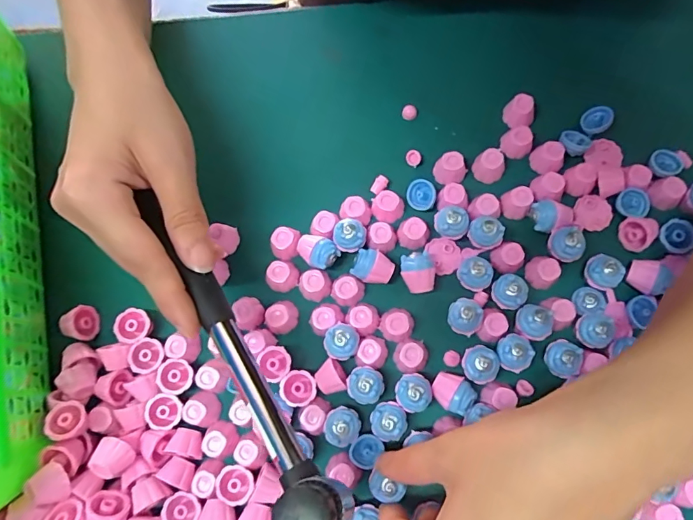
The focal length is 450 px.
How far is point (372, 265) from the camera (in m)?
0.27
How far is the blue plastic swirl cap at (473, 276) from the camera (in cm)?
26.7
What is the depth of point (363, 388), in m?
0.25
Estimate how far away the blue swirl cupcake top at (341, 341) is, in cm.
25.7
